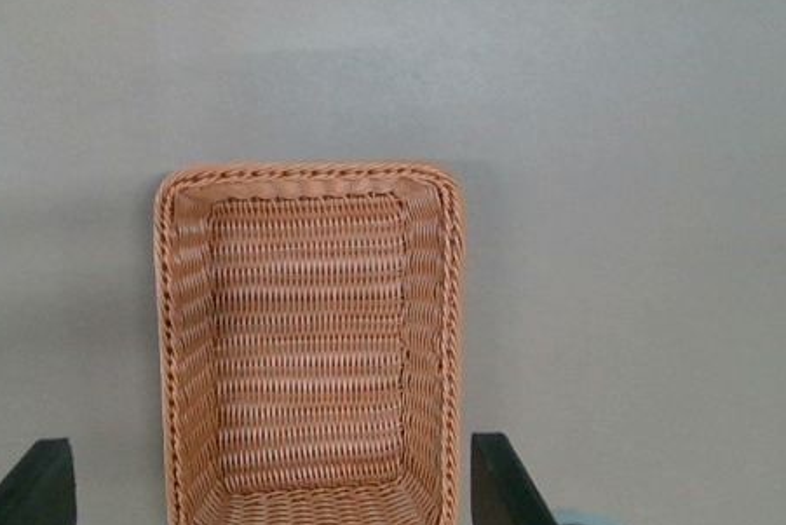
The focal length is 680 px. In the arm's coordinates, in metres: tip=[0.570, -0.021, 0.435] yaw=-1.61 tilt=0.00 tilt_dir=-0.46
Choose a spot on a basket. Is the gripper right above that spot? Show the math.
Basket: pixel (307, 278)
Where the gripper would land: (300, 215)
Error right in the picture ~ 0.005 m
Error up in the picture ~ -0.055 m
Picture right, in the arm's axes = (cos(yaw), sin(yaw)) = (cos(-1.61), sin(-1.61)) = (-0.039, -0.999)
Picture up, in the arm's axes = (-sin(yaw), cos(yaw)) = (0.999, -0.039)
Move = error right * picture right + error up * picture up = 0.005 * (-0.039, -0.999) + (-0.055) * (0.999, -0.039) = (-0.055, -0.003) m
Target = tip + move = (0.570, -0.021) + (-0.055, -0.003) = (0.515, -0.024) m
Length of the move = sqrt((-0.055)**2 + (-0.003)**2) = 0.055 m
Lined up (within 0.02 m)? 0.055 >= 0.02, so no
